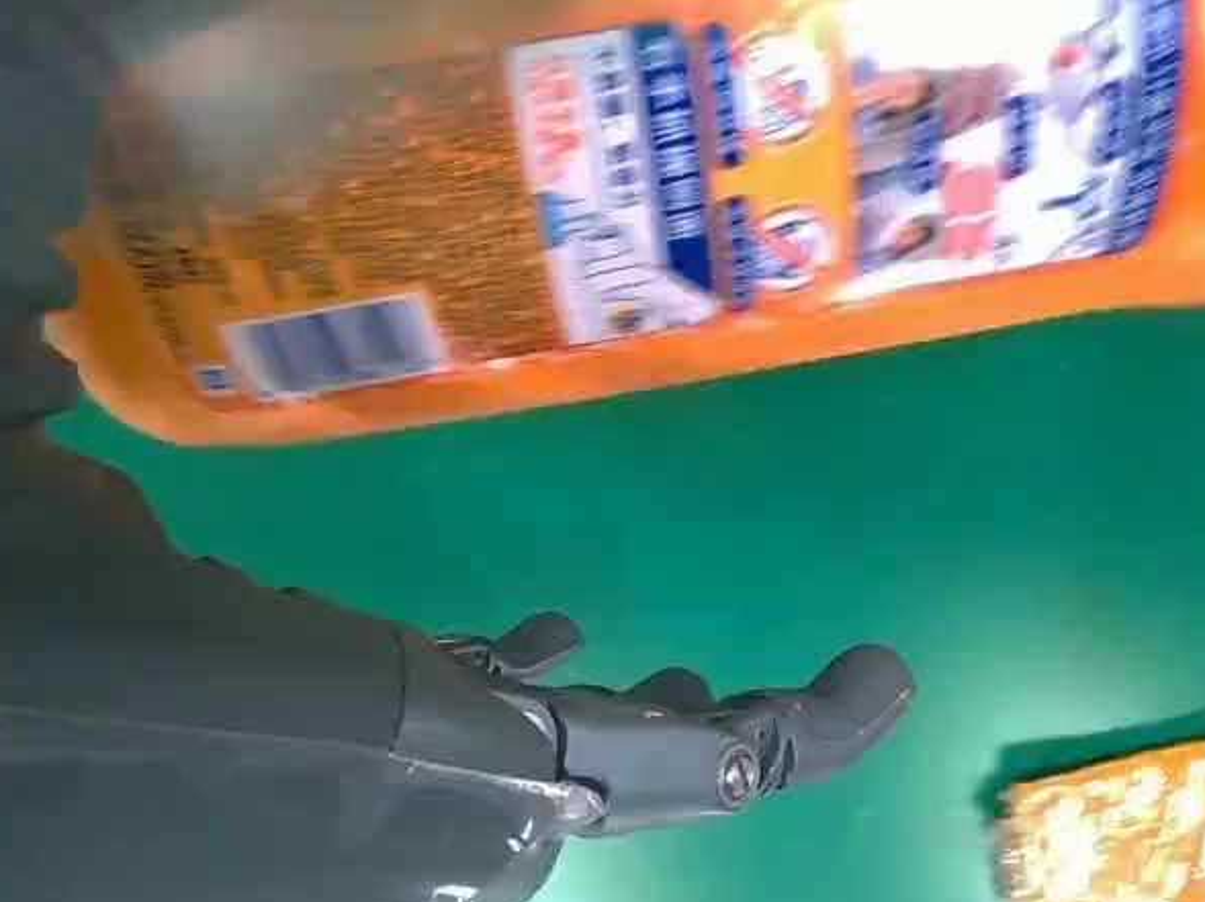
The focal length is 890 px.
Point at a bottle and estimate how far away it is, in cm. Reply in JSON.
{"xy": [494, 189], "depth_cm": 12.8}
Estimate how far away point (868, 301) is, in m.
0.146
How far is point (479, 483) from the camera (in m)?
0.240
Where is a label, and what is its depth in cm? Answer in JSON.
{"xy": [1017, 66], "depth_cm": 12.5}
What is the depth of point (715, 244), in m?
0.136
